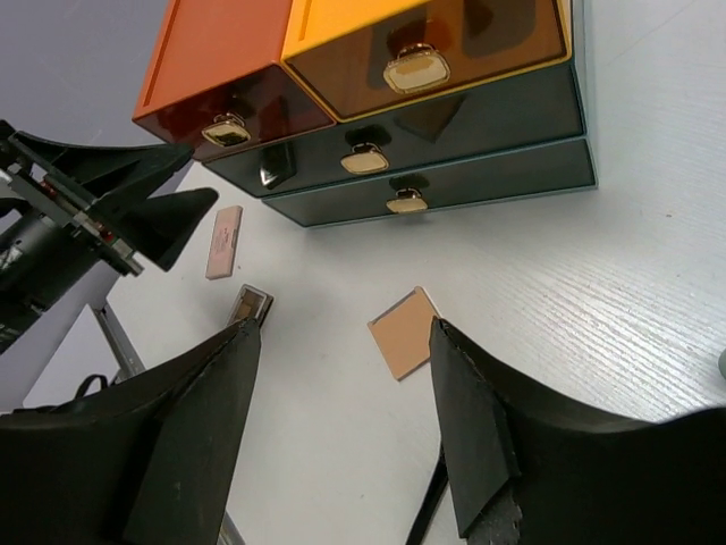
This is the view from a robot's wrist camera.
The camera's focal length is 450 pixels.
* **more distant of the small pink palette @ 224,241 / the tan compact @ 406,333:** the small pink palette
* **nearest to cam (the drawer box @ 454,125|the spot at pixel 204,231):** the drawer box @ 454,125
* **sensor-to-spot at pixel 244,142 distance:** 38 cm
* **camera range to the spot at pixel 70,87:** 62 cm
* **sensor-to-spot at pixel 200,105 distance:** 34 cm
